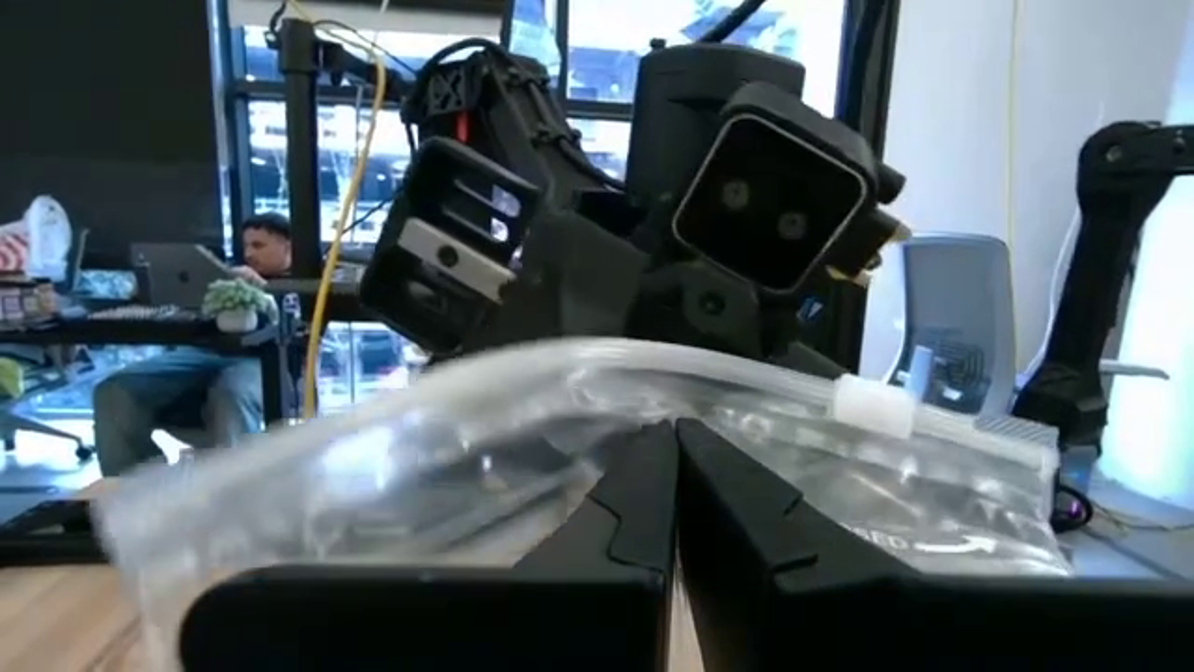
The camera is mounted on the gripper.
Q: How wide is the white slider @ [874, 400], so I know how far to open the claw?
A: 1.3 cm.
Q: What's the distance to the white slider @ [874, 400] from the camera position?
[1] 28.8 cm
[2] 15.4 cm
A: 2
